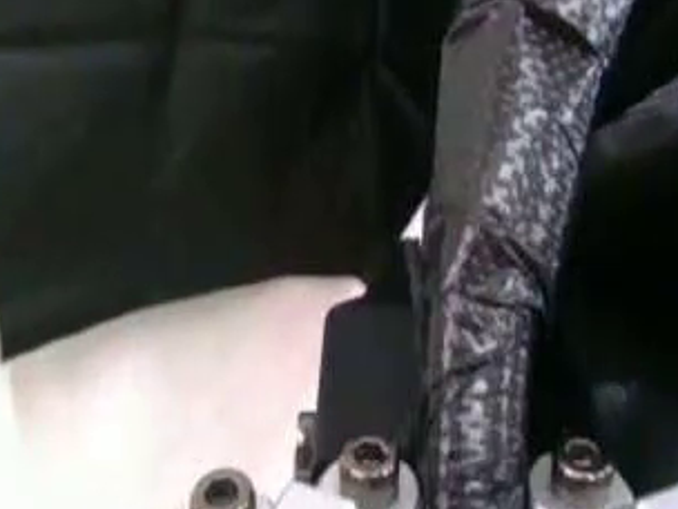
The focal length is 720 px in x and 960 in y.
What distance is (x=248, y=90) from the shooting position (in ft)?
1.215

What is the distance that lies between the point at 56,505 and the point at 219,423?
0.109 m

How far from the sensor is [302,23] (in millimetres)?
369

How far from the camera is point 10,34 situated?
1.013 feet

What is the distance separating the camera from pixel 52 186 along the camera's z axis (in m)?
0.338

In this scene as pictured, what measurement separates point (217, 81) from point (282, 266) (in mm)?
108

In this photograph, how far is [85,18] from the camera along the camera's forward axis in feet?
1.044

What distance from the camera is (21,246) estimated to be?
1.118ft

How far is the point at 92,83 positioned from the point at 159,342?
151 millimetres

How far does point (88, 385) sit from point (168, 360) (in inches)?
1.89

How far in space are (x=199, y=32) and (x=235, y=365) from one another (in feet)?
0.603

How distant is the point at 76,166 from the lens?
1.121 feet

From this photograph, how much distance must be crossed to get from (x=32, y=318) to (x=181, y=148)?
0.095 metres

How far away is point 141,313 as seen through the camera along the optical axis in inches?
17.02

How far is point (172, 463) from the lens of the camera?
1.596ft

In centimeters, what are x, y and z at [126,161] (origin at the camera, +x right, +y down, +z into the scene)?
(-10.1, -3.3, 35.3)

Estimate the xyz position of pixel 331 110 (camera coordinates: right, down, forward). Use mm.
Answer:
(-3, -60, 405)

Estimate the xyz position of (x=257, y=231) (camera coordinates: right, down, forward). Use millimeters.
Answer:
(-44, -10, 413)
